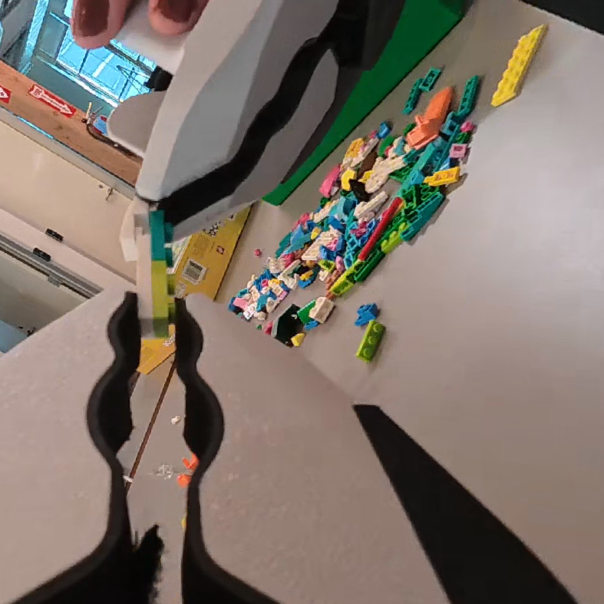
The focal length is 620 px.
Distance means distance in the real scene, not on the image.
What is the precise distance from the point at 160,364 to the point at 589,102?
0.616 meters

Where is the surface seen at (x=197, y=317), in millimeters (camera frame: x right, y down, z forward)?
(-20, 3, 115)

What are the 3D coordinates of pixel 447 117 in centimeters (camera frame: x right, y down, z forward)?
(8.8, -12.0, 45.6)

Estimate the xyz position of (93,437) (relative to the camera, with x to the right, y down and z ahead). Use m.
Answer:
(-0.030, 0.019, 0.083)

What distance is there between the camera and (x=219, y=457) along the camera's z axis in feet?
0.274

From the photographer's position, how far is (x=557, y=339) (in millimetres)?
263

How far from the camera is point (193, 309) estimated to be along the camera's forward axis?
0.386ft

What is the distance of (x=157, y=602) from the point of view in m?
0.417

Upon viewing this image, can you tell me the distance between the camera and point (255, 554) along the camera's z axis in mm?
71

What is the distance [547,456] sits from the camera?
0.766 feet

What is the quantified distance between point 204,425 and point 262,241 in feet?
2.051

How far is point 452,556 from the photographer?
3.00 inches

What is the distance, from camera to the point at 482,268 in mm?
329

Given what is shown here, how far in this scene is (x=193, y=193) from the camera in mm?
156
